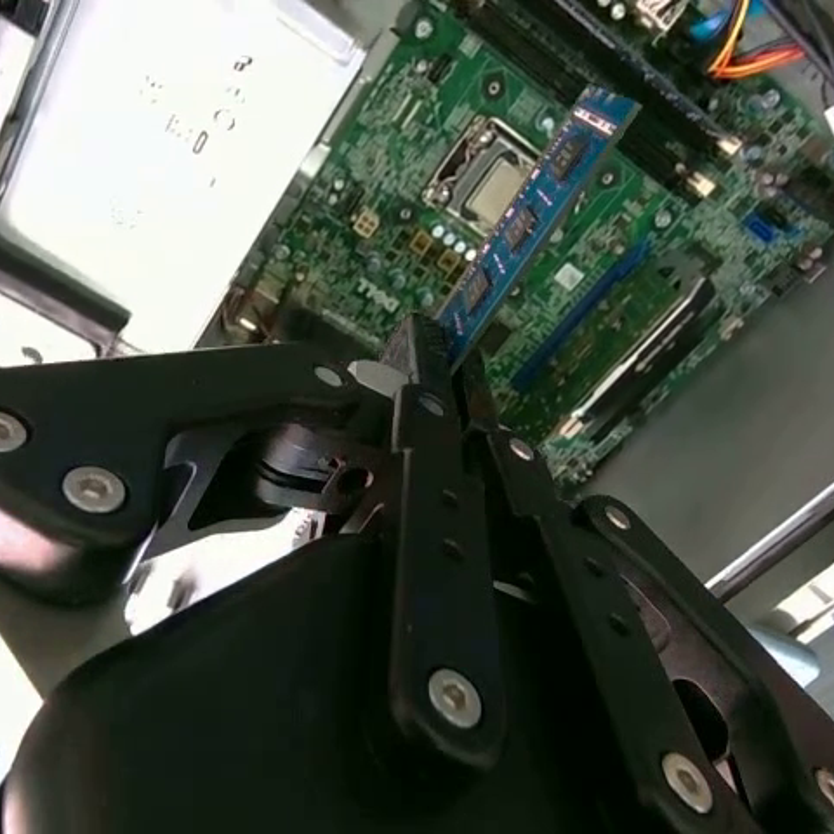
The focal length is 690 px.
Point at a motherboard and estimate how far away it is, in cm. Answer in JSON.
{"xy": [678, 238], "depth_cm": 36.8}
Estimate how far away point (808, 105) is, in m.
0.33
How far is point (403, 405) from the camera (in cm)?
12.2
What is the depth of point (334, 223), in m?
0.37
